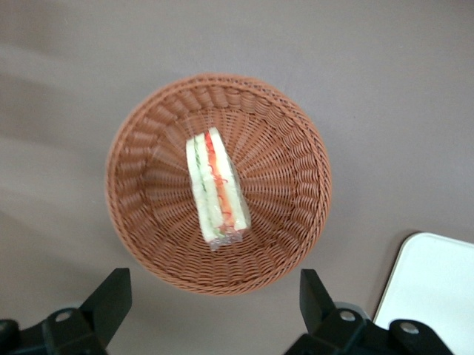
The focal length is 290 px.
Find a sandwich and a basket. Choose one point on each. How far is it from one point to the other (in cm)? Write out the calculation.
Sandwich: at (213, 191), depth ~ 32.3 cm
Basket: at (292, 222), depth ~ 41.0 cm
Offset across the image ~ 11.6 cm
Depth offset = 41.0 - 32.3 = 8.7 cm
Distance = sqrt(offset across the image**2 + depth offset**2) = sqrt(11.6**2 + 8.7**2) = 14.5 cm
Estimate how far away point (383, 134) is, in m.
0.41
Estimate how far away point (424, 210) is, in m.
0.43
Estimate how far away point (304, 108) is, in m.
0.41
